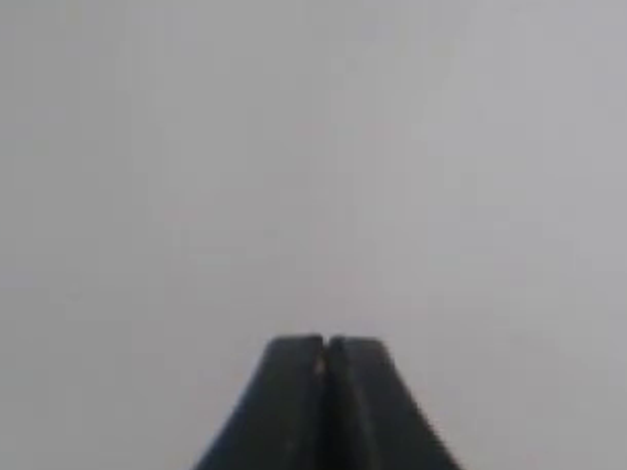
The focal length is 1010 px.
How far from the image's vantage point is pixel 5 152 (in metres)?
0.655

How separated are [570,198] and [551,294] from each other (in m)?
0.069

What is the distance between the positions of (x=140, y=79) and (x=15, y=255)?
147mm

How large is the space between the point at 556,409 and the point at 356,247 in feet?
0.601

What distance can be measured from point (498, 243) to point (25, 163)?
315 mm

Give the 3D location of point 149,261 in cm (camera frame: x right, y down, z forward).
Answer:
(-10.9, 1.7, 67.9)

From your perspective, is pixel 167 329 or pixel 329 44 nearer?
pixel 329 44

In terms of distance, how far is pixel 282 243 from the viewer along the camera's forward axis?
676mm

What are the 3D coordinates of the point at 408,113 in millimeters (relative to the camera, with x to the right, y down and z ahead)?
(61, -78, 647)

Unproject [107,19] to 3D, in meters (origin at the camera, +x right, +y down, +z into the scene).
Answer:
(-0.129, -0.135, 0.625)

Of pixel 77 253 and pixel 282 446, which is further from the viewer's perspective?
pixel 77 253

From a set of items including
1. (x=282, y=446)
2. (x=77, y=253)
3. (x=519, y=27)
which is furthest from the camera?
(x=77, y=253)

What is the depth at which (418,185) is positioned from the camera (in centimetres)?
66.3

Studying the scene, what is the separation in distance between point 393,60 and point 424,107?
0.037 metres

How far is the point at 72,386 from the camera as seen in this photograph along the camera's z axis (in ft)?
2.324

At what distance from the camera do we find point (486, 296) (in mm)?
689

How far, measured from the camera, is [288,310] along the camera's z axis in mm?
692

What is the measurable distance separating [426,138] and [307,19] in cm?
11.0

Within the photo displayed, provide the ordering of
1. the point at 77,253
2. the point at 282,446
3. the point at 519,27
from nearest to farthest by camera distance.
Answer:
the point at 282,446
the point at 519,27
the point at 77,253

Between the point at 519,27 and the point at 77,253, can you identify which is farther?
the point at 77,253

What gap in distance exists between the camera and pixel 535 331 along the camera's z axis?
2.289ft

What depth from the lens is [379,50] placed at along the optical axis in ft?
2.079

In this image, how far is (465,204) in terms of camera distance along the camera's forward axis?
2.190 feet
